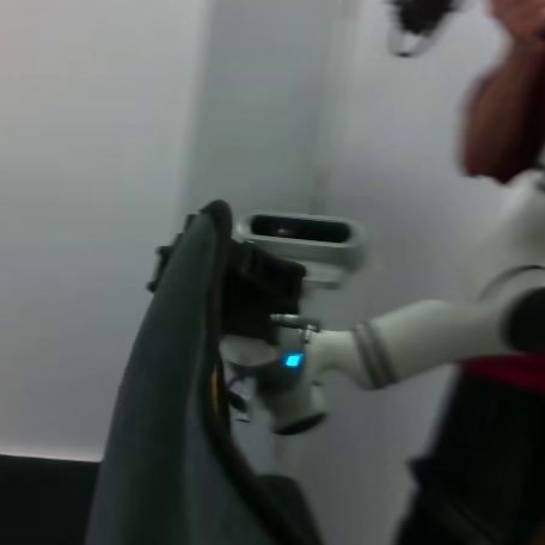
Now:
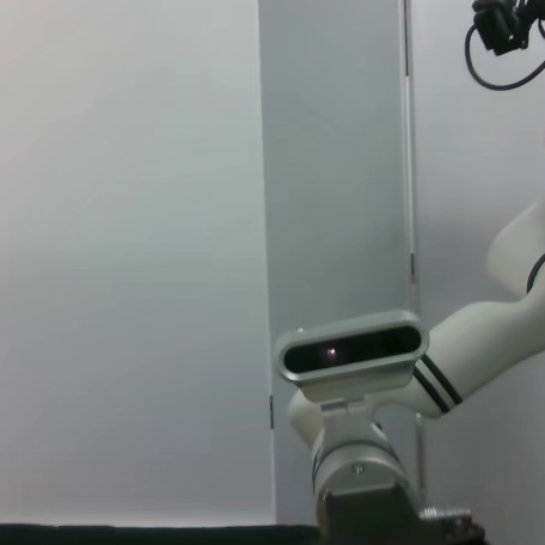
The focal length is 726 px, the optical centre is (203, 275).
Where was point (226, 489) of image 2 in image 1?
[104, 427]
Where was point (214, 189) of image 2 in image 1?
[130, 126]
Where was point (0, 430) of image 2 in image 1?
out of view
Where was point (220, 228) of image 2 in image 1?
[131, 169]
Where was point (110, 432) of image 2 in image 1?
out of view
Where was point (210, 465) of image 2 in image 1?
[91, 403]
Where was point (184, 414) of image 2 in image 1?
[71, 351]
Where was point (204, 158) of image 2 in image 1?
[124, 92]
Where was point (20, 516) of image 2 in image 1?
out of view
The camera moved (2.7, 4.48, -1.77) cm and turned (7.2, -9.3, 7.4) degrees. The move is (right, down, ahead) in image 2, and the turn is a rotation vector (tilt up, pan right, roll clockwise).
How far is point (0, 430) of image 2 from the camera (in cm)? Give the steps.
Same point in image 1: out of view, so can't triangulate
Estimated depth: about 92.5 cm
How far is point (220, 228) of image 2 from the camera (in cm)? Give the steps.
Same point in image 1: (131, 169)
Lens distortion: small
With the camera's turn undone = (131, 169) rotated by (-7.2, 9.3, -7.4) degrees = (242, 264)
Parallax in y = 264 - 228 = 36 px
Pixels from centre = 264 - 275 = -11 px
Depth = (focal length * move down - pixels from centre * move ahead) / parallax = (726 * 4.48 - (-11) * (-1.77)) / 36 = (3252.48 - 19.47) / 36 = 3233.01 / 36 = 89.8 cm
